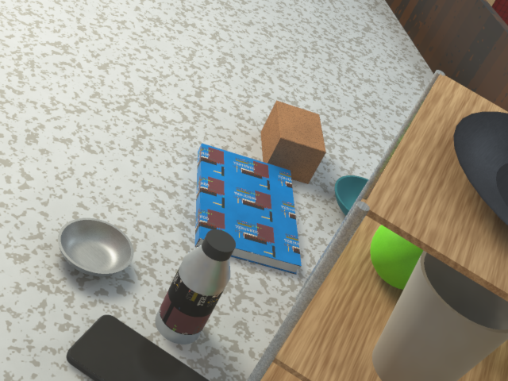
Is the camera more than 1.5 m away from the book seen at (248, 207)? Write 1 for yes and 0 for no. 0
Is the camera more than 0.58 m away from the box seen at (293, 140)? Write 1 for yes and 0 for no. 1
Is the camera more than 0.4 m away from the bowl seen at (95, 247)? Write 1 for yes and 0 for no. 1
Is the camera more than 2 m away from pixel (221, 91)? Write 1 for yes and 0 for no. 0
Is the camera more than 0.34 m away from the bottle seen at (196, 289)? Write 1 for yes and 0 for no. 1
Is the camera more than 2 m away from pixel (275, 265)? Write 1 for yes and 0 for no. 0
